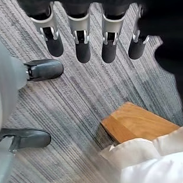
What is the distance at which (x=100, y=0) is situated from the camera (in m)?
0.076

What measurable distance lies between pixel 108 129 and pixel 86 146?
0.374 ft

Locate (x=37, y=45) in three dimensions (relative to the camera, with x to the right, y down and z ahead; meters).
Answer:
(-0.159, -0.135, 0.543)

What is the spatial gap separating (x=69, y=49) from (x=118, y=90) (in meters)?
0.217

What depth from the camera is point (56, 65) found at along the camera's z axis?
1.796 ft

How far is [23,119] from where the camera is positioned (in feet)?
1.874

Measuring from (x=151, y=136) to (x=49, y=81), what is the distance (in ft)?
1.104

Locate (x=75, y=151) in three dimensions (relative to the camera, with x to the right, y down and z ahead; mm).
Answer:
(-56, 209, 637)

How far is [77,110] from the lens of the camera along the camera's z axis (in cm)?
61.4

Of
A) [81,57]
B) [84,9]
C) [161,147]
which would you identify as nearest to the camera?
[84,9]

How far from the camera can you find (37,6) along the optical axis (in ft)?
0.325

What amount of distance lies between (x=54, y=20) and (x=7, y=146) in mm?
438

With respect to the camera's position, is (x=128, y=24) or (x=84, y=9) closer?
(x=84, y=9)

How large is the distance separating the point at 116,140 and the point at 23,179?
0.337 meters

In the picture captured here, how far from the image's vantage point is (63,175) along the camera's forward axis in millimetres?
641

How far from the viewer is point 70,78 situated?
23.21 inches

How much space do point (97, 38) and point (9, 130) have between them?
1.288ft

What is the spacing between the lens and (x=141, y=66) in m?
0.648

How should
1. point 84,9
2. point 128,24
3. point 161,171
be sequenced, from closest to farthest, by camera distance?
point 84,9 → point 161,171 → point 128,24

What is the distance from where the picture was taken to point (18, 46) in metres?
0.530

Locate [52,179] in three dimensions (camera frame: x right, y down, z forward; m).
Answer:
(-0.135, 0.303, 0.633)

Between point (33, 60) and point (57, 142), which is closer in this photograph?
point (33, 60)

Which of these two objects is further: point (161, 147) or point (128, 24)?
point (128, 24)
